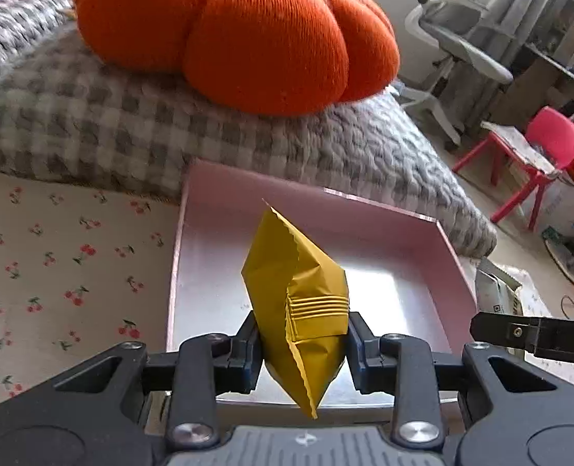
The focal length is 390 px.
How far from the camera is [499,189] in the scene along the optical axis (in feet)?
5.419

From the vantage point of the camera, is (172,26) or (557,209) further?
(557,209)

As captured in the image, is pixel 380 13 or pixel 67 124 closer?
pixel 67 124

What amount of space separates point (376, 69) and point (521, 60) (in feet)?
6.945

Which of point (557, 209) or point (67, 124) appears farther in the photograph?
point (557, 209)

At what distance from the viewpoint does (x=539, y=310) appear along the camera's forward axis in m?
0.435

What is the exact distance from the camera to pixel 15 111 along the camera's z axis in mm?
249

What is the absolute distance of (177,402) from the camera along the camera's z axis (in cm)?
7.0

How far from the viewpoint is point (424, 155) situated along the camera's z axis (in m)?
0.438

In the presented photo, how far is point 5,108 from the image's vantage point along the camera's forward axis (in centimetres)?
24.5

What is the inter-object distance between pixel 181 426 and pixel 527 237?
5.608 feet

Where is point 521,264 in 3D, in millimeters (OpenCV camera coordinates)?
(855, 119, 1216)

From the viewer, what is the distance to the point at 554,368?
35.4 centimetres

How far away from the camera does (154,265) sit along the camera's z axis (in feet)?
0.891

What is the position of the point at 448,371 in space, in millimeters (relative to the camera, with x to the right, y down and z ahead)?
(43, 37, 91)

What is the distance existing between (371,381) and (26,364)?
203 millimetres

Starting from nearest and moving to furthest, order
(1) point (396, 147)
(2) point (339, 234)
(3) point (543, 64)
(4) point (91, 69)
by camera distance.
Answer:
(4) point (91, 69)
(2) point (339, 234)
(1) point (396, 147)
(3) point (543, 64)

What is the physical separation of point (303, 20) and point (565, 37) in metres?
2.536

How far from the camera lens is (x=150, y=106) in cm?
30.2

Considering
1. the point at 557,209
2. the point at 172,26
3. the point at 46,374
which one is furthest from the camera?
the point at 557,209

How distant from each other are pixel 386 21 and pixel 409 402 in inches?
18.01

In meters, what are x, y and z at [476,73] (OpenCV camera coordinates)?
(1.047, -0.894, 1.826)

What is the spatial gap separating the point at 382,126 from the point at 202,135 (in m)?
0.224
